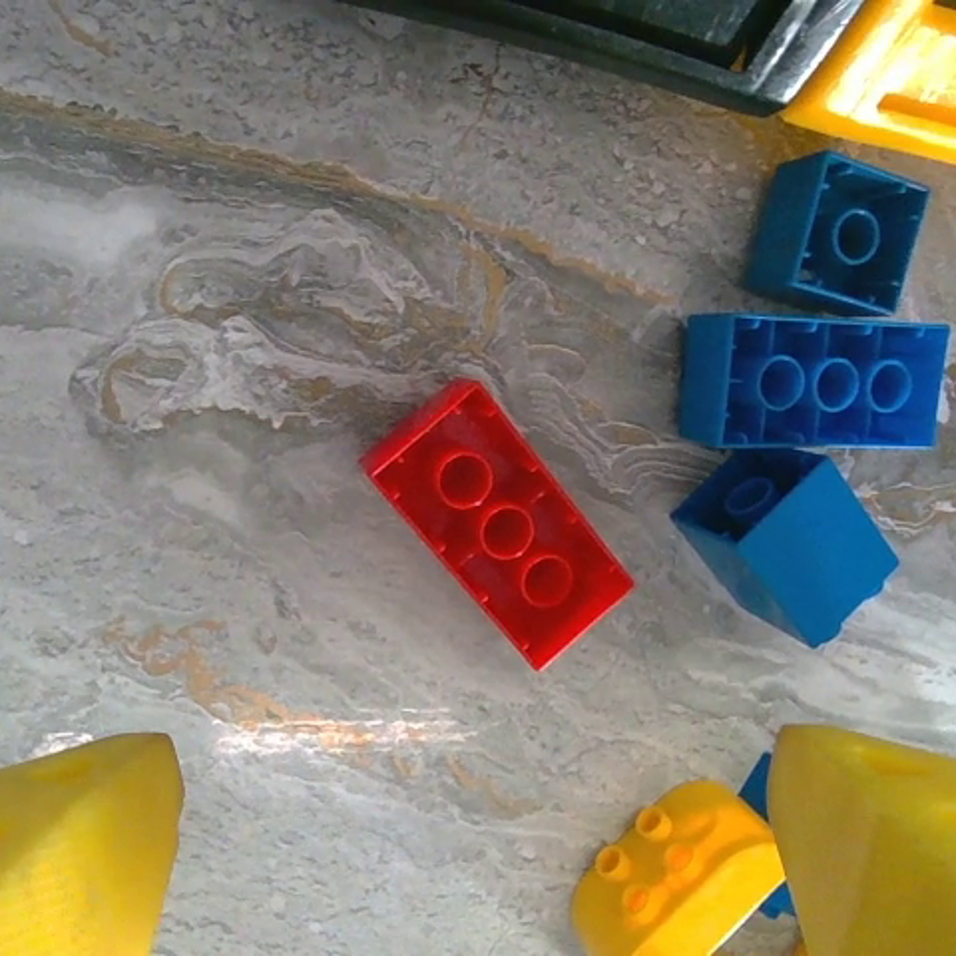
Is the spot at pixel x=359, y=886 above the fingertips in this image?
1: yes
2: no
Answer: 2
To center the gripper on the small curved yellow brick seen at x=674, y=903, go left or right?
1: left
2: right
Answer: 2
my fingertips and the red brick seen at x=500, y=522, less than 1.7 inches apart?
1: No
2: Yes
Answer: 1
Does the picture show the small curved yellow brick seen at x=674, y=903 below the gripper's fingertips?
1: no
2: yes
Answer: 2
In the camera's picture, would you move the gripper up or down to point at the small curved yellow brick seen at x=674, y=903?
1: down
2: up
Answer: 1
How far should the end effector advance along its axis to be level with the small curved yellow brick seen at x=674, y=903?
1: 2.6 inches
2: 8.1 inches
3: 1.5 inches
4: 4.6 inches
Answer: 1
